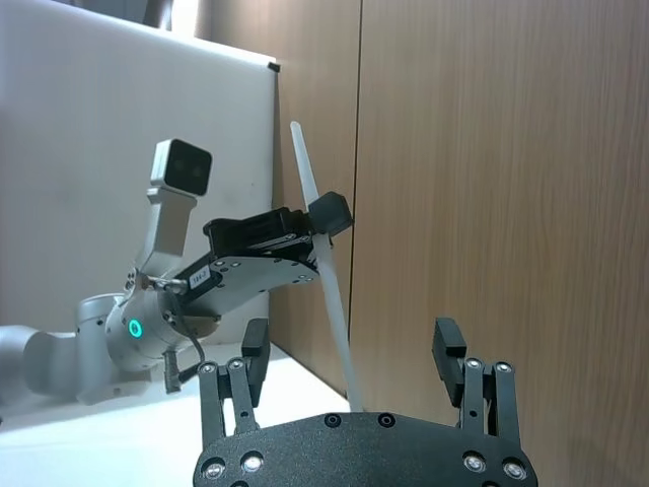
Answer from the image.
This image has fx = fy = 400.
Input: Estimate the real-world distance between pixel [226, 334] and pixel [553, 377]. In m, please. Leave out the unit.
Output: 0.716
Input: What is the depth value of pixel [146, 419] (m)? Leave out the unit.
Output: 0.604
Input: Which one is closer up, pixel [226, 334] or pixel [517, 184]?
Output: pixel [517, 184]
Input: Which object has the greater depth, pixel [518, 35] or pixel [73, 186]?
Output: pixel [73, 186]
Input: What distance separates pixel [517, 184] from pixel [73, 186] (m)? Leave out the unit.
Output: 0.753
